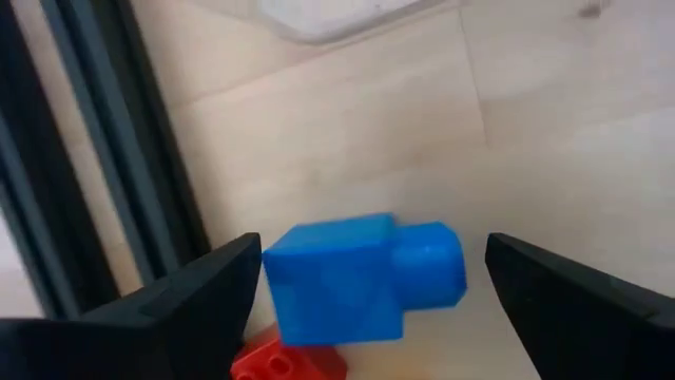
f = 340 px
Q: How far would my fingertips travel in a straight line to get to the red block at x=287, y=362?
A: 5.0 cm
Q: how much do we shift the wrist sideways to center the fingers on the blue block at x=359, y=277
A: 0.5 cm left
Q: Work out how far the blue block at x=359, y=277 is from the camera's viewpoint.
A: 9.5 cm
